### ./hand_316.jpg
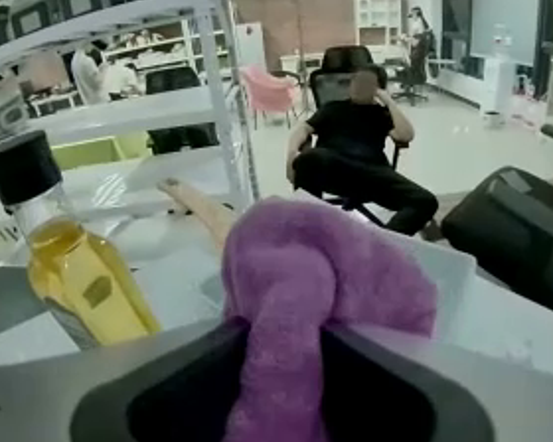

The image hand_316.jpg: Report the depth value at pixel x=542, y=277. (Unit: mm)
544 millimetres
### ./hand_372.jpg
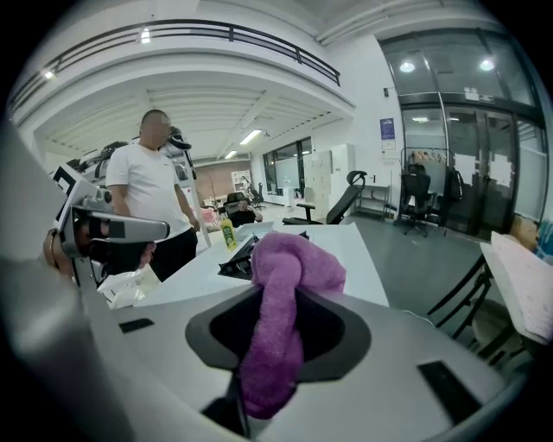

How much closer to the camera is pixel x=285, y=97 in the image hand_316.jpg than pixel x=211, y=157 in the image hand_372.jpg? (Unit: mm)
1229 millimetres
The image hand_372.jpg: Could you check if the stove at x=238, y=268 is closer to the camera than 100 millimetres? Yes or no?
No
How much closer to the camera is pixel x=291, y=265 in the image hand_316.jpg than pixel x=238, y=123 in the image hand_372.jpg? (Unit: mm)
2730 millimetres
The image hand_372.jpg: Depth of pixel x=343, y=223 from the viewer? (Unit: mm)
2571 millimetres
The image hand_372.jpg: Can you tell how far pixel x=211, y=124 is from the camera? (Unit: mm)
2551 millimetres
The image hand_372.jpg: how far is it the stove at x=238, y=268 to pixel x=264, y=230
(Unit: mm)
416 millimetres
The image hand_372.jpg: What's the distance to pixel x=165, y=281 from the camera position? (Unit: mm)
381 millimetres
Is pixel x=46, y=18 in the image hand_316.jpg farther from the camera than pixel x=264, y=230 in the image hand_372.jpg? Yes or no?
Yes
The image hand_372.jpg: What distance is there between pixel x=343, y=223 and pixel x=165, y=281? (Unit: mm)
2821 millimetres
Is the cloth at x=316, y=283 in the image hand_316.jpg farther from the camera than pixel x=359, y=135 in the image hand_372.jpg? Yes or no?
No
